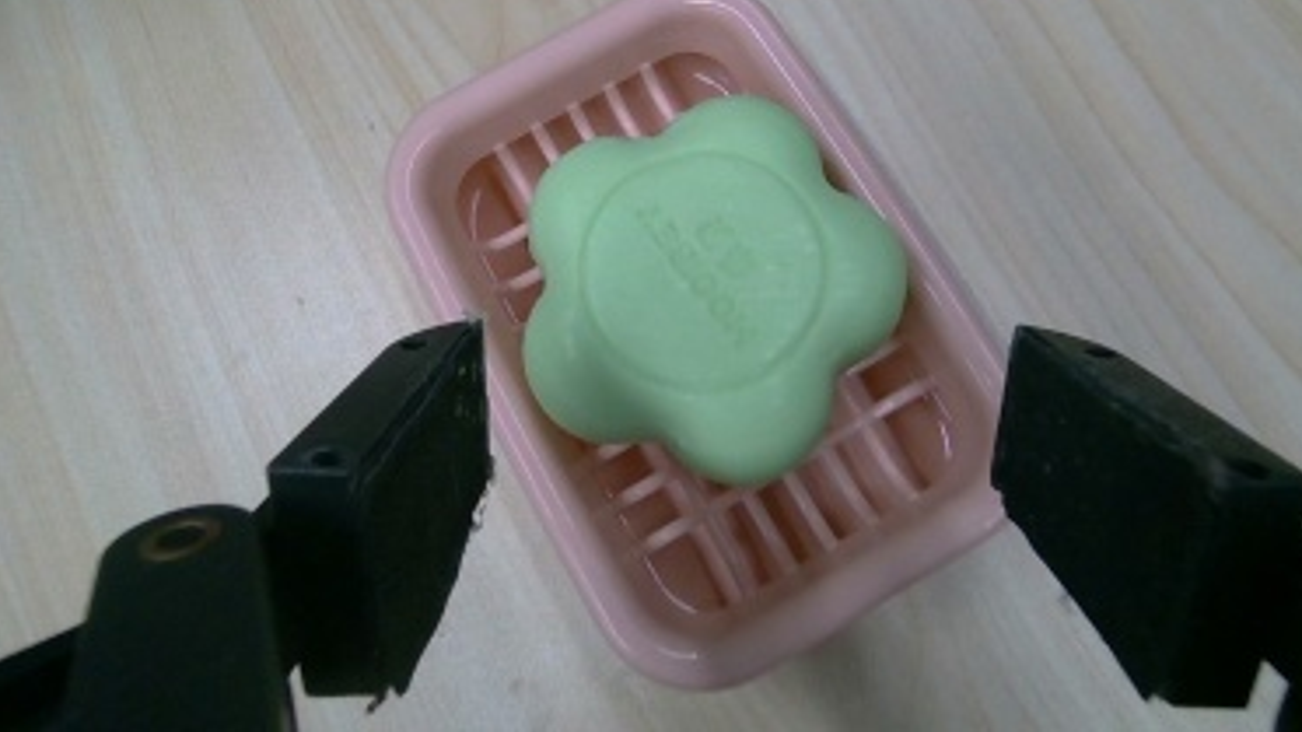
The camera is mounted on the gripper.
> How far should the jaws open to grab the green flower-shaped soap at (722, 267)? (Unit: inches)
The green flower-shaped soap at (722, 267): about 2.4 in.
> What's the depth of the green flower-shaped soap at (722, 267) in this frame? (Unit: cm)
It's roughly 11.8 cm from the lens.
